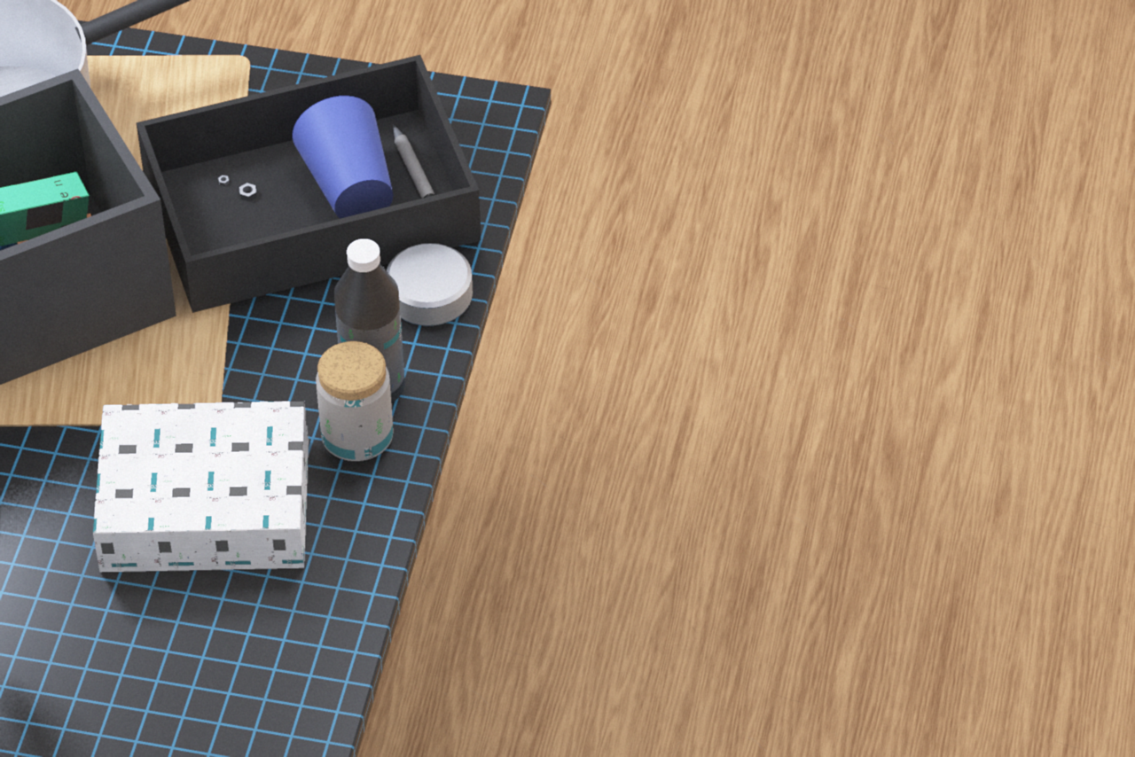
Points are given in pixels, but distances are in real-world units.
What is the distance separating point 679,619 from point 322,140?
90.1 centimetres

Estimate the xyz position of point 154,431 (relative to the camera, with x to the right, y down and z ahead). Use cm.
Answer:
(-39.0, 5.0, 345.6)

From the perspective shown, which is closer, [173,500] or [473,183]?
[173,500]

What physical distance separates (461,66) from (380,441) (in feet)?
4.84

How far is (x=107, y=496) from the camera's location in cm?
340.6

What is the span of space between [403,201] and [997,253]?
118.8 cm

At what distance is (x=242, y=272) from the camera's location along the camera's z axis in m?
3.61

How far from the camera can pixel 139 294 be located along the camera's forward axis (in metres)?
3.58

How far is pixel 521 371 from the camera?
14.917 feet

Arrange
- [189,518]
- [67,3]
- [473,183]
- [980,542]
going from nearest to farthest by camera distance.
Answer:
[189,518], [473,183], [980,542], [67,3]

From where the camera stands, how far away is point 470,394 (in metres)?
4.52

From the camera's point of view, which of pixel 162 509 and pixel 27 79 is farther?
pixel 27 79

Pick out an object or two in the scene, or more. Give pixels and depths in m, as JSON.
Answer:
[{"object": "jar", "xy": [354, 401], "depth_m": 3.439}, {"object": "box", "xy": [201, 487], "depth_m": 3.412}]

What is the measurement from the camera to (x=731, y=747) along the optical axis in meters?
4.18

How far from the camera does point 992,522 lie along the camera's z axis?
14.398 feet

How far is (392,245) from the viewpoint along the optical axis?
11.970 ft

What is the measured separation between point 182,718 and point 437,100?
0.74 metres

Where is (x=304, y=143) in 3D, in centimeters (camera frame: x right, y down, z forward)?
(-26.5, -23.7, 369.0)
